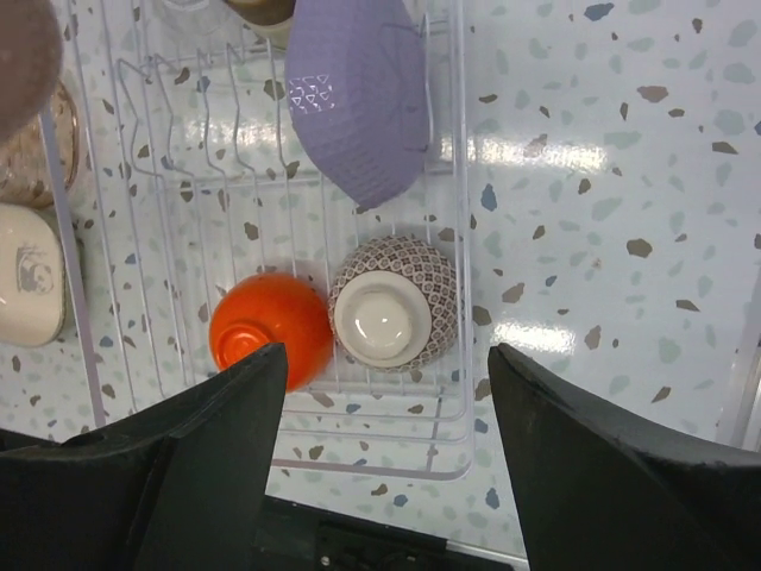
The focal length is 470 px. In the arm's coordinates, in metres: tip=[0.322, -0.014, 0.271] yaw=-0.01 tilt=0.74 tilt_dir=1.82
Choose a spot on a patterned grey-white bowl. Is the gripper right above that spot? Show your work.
Patterned grey-white bowl: at (406, 256)
Going straight down, the gripper lands at: (454, 268)
Offset right in the picture ≈ -0.033 m
Offset up in the picture ≈ 0.012 m
Picture right, in the arm's axes = (cos(yaw), sin(yaw)) = (cos(-0.01), sin(-0.01)) = (1.000, -0.010)
Picture up, in the arm's axes = (-sin(yaw), cos(yaw)) = (0.010, 1.000)
Move = offset right · picture right + offset up · picture up = -0.033 · (1.000, -0.010) + 0.012 · (0.010, 1.000) = (-0.033, 0.012) m
Target = tip + move = (0.322, -0.014) + (-0.033, 0.012) = (0.289, -0.002) m
Distance to move = √((-0.033)² + 0.012²) = 0.035 m
Lined up (within 0.02 m)? 0.035 ≥ 0.02, so no
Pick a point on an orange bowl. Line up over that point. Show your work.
Orange bowl: at (270, 308)
Going straight down, the gripper lands at: (454, 268)
Offset right in the picture ≈ -0.142 m
Offset up in the picture ≈ -0.031 m
Picture right, in the arm's axes = (cos(yaw), sin(yaw)) = (cos(-0.01), sin(-0.01)) = (1.000, -0.010)
Picture up, in the arm's axes = (-sin(yaw), cos(yaw)) = (0.010, 1.000)
Move = offset right · picture right + offset up · picture up = -0.142 · (1.000, -0.010) + (-0.031) · (0.010, 1.000) = (-0.142, -0.030) m
Target = tip + move = (0.322, -0.014) + (-0.142, -0.030) = (0.180, -0.044) m
Distance to move = √((-0.142)² + (-0.030)²) = 0.145 m
Lined up before the move (within 0.02 m)? 0.145 ≥ 0.02, so no
